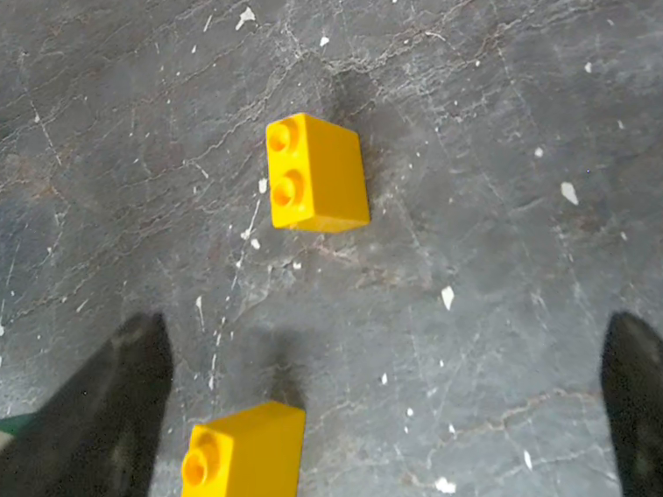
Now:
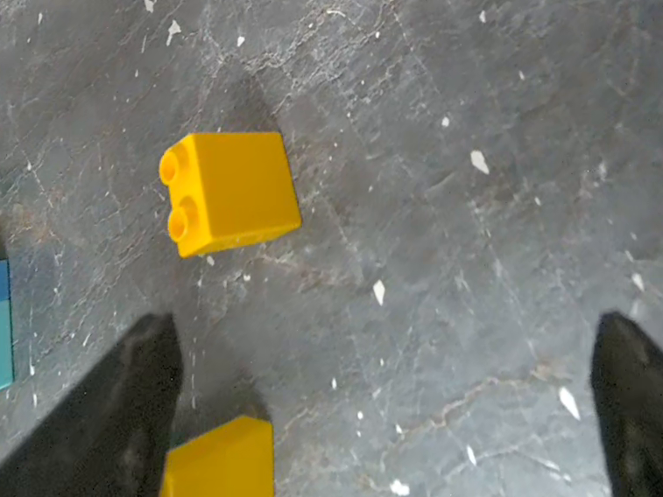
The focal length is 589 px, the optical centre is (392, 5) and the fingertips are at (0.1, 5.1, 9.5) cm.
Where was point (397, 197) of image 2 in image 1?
[478, 212]
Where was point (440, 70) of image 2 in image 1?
[538, 106]
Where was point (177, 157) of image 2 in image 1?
[288, 131]
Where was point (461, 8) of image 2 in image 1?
[567, 56]
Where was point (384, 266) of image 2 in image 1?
[457, 273]
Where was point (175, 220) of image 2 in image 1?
[276, 191]
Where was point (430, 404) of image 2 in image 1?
[489, 408]
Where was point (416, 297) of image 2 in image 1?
[487, 306]
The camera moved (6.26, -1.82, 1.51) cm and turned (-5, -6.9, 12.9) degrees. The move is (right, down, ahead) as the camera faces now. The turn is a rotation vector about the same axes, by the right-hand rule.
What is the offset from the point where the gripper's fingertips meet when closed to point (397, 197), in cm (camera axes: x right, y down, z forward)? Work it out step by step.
Same point in image 1: (478, 212)
Lens distortion: small
Without the rotation = (478, 212) rotated by (5, 6.9, -12.9) degrees = (587, 129)
Parallax in x = 587 - 397 = 190 px
Pixels from centre = 587 - 392 = 195 px
Depth = (focal length × move right - pixels from centre × move ahead) / parallax = (589 × 6.26 - 195 × 1.51) / 190 = (3687.14 - 294.45) / 190 = 3392.69 / 190 = 17.9 cm
Right of the camera ≈ 0.1 cm
Down from the camera ≈ 5.4 cm
From the fingertips = (right, down, depth) - fingertips = (0.1, 5.4, 17.9) - (0.1, 5.1, 9.5) = (0.0, 0.3, 8.4) cm
Between the fingers? no
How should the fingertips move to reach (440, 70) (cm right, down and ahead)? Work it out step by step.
Same point in image 1: (538, 106)
Lens distortion: small
Without the rotation = (538, 106) rotated by (5, 6.9, -12.9) degrees = (628, 13)
Parallax in x = 628 - 440 = 188 px
Pixels from centre = 628 - 392 = 236 px
Depth = (focal length × move right - pixels from centre × move ahead) / parallax = (589 × 6.26 - 236 × 1.51) / 188 = (3687.14 - 356.36) / 188 = 3330.78 / 188 = 17.7 cm
Right of the camera ≈ 1.4 cm
Down from the camera ≈ 1.8 cm
From the fingertips = (right, down, depth) - fingertips = (1.4, 1.8, 17.7) - (0.1, 5.1, 9.5) = (1.3, -3.3, 8.2) cm
Between the fingers? no
